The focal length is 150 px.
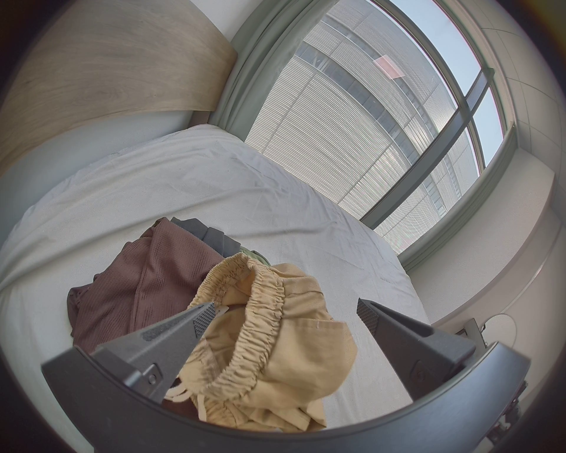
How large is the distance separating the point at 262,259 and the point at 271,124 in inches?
41.57

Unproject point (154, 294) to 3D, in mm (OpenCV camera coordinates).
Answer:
(-152, 79, 138)

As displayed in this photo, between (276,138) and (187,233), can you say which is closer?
(187,233)

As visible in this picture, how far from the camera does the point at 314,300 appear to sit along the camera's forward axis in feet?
0.423

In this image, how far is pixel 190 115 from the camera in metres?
0.678

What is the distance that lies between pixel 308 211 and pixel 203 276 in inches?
23.04

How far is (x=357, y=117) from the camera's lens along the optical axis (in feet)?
2.981

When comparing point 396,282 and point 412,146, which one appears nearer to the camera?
point 396,282

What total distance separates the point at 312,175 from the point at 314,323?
120.8 cm

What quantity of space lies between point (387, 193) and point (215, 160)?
1.482 metres

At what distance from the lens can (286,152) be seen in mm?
1080

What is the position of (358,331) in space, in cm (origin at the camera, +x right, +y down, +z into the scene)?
(21.2, 29.2, 35.0)

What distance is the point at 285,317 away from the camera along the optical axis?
0.370ft

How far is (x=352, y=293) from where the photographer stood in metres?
0.456

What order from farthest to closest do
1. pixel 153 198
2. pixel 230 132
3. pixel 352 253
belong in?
pixel 230 132 > pixel 352 253 > pixel 153 198

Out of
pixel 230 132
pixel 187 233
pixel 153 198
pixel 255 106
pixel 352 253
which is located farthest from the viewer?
pixel 230 132

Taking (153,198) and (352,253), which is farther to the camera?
(352,253)

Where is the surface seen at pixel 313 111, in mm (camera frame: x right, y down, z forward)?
(214, -814, 904)

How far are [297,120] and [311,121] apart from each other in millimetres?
101

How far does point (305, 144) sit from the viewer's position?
3.433 ft

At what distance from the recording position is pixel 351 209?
137.9 cm

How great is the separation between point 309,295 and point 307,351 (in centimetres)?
4.8

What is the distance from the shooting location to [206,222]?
1.055ft
